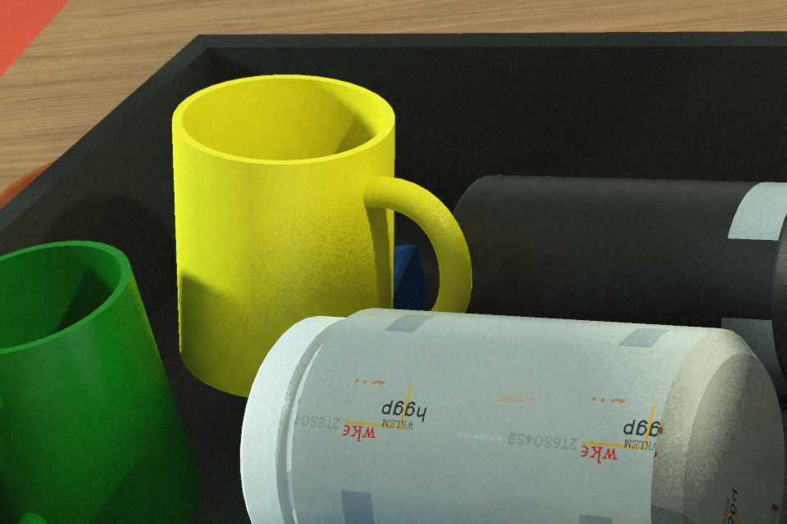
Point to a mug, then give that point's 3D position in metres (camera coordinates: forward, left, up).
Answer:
(290, 218), at (0.781, 0.031, 0.013)

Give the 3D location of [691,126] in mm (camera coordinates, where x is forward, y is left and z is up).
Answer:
(886, -104, 47)

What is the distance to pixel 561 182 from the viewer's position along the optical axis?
2.683 feet

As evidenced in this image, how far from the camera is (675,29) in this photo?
1.068 m

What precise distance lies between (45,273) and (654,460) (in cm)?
26.7

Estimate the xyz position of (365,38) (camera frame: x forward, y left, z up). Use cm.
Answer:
(94.1, 1.0, 8.2)

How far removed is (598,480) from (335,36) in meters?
0.347

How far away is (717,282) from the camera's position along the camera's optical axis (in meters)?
0.767

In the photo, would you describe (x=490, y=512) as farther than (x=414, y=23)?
No

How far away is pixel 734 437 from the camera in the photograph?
2.173ft

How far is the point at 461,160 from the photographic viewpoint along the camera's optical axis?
0.942 metres

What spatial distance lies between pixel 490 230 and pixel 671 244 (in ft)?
0.208

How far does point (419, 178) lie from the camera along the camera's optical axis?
95.6 cm

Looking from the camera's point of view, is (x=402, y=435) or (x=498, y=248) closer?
(x=402, y=435)

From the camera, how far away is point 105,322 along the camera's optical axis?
776 mm

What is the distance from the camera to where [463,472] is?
26.00 inches

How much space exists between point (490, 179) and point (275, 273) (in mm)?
85

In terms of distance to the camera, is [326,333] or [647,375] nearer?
[647,375]
